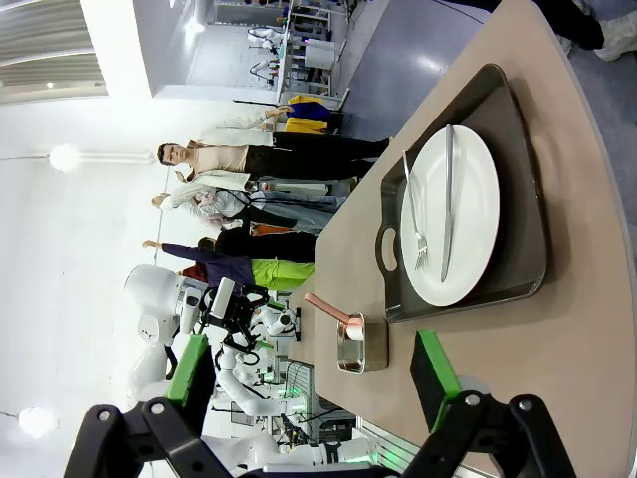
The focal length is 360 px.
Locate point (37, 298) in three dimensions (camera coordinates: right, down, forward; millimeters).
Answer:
(-4465, 835, 4426)

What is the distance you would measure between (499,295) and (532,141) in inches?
7.19

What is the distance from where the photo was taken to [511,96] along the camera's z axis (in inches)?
13.82

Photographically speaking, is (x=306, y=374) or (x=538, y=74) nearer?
(x=538, y=74)

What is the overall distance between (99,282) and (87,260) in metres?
0.404

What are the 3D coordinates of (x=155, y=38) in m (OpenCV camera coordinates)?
(-1.887, -2.384, 3.379)

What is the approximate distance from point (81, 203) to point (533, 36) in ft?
20.295

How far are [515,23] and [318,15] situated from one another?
179.97 inches

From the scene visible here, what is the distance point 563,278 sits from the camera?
30.0cm

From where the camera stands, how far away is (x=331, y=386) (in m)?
1.054

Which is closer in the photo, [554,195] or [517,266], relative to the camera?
[554,195]

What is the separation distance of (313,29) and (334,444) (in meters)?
4.640

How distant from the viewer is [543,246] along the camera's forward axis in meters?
0.309

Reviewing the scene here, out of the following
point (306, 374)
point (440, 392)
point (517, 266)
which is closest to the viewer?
point (440, 392)

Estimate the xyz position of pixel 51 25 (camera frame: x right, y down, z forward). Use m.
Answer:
(-3.318, -2.720, 2.929)

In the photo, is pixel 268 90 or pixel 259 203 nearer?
pixel 259 203

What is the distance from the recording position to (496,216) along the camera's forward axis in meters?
0.381

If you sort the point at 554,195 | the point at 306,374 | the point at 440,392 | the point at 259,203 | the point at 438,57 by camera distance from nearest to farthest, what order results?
the point at 440,392 < the point at 554,195 < the point at 438,57 < the point at 306,374 < the point at 259,203

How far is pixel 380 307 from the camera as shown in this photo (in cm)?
75.6

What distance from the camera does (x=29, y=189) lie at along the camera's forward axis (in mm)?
4577

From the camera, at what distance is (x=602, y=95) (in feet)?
3.003

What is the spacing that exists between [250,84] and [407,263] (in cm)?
473.3

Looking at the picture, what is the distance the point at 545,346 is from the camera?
1.020ft
